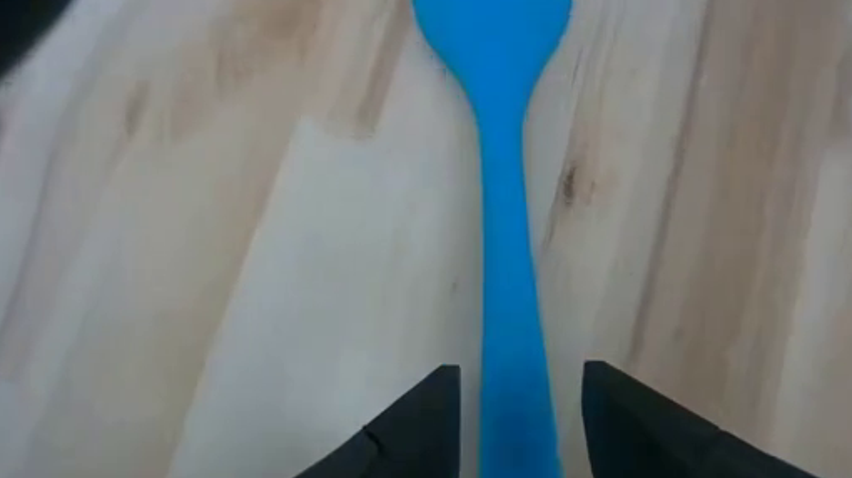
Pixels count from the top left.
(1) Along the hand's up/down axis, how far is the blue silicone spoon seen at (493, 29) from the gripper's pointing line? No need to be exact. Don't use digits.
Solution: up seventy-two millimetres
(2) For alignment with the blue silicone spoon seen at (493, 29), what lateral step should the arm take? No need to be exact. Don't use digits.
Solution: left six millimetres
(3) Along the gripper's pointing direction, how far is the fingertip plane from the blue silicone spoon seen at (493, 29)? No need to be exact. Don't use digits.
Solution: fifty-eight millimetres
